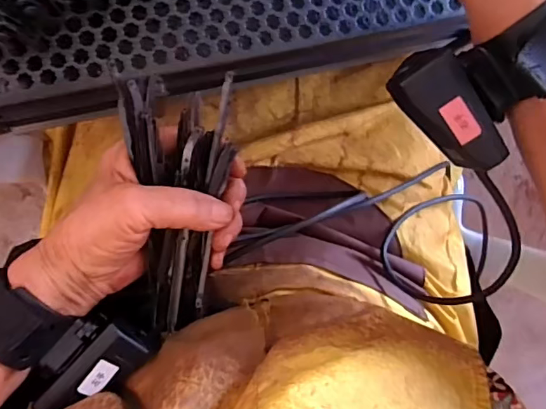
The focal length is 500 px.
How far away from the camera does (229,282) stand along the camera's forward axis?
33.2 centimetres

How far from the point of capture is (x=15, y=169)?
1.253ft

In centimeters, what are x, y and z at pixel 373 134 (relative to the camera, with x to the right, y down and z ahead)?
(8.3, -5.8, 41.1)

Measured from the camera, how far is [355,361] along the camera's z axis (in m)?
0.252

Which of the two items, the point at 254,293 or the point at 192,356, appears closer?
the point at 192,356

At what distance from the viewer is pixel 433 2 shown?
0.970 feet

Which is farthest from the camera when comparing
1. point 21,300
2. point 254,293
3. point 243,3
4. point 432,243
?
point 432,243

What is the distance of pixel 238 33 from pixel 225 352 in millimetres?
181

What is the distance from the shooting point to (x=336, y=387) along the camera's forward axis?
23.5 centimetres

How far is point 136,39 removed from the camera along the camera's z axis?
10.53 inches

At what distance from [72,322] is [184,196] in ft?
0.329

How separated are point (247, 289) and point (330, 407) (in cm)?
11.5

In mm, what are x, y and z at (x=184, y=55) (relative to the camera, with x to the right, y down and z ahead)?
(-49, -82, 272)

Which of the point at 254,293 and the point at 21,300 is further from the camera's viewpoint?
the point at 254,293

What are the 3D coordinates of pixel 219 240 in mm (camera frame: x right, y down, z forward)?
(-31, 21, 285)

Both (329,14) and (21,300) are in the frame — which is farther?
(329,14)

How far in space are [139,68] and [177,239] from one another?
96 millimetres

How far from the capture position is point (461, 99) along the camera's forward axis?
0.815 ft

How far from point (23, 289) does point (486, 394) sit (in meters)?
0.255

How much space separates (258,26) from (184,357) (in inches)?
7.52

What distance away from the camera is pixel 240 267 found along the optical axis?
0.341 m

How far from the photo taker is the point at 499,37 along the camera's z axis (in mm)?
239

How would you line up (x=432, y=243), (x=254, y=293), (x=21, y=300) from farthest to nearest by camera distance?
(x=432, y=243)
(x=254, y=293)
(x=21, y=300)
